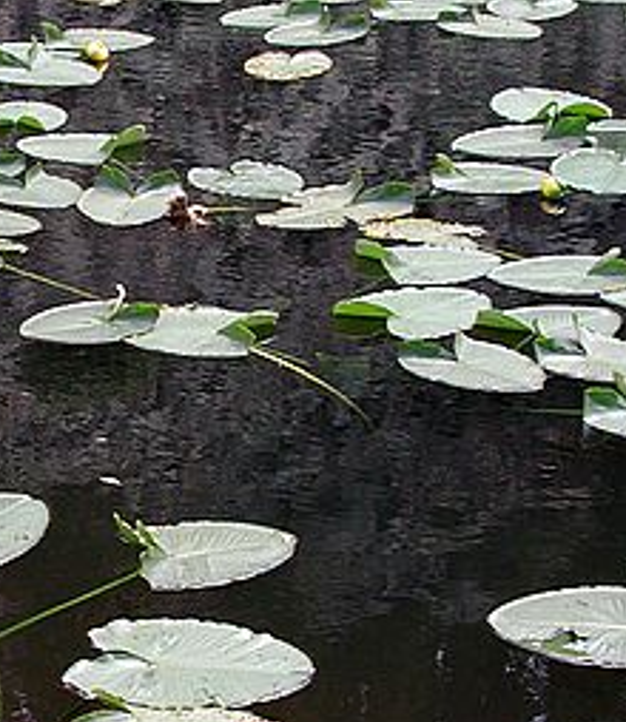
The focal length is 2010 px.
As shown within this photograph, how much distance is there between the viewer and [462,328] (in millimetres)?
1852

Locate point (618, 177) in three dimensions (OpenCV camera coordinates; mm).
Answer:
(346, -207, 2313)

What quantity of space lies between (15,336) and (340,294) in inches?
13.0

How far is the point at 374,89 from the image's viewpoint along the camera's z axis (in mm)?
2715

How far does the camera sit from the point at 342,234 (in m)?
2.20

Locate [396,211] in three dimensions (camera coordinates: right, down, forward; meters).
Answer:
(0.09, -0.16, 2.20)

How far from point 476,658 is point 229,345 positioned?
21.2 inches

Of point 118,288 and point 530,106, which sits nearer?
point 118,288

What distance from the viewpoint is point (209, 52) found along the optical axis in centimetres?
290

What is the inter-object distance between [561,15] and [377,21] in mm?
279

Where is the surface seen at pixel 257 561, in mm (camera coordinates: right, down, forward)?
(-41, 148, 1483)

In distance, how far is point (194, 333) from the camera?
6.16 feet

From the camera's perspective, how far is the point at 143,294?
6.63 feet

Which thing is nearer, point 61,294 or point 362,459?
point 362,459

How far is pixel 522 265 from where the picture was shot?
79.7 inches

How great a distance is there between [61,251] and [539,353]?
0.59 metres

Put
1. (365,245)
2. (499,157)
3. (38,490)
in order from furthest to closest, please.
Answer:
1. (499,157)
2. (365,245)
3. (38,490)

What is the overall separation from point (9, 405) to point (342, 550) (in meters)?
0.40

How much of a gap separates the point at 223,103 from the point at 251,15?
1.35ft

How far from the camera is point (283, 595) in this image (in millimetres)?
1465

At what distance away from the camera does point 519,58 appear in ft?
9.41

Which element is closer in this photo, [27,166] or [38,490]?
[38,490]

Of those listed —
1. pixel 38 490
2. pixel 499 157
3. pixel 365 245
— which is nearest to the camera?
pixel 38 490
